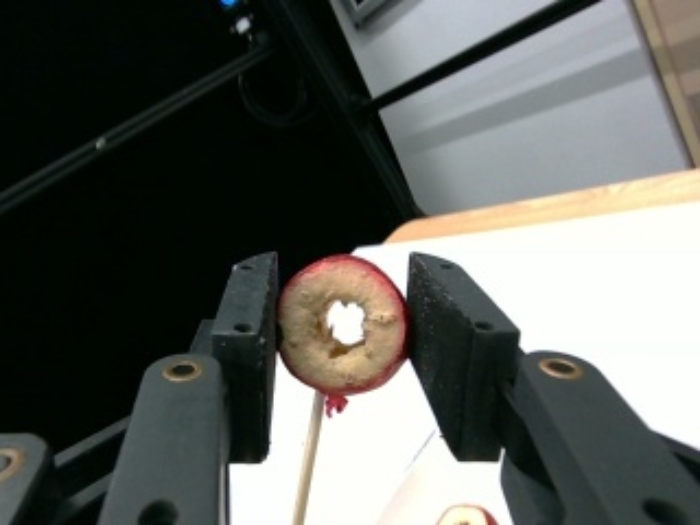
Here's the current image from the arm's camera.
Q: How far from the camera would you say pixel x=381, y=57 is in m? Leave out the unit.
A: 1.73
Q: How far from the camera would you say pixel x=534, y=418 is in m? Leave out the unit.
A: 0.06
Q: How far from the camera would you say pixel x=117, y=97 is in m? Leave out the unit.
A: 1.28
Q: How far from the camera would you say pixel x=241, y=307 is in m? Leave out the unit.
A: 0.08
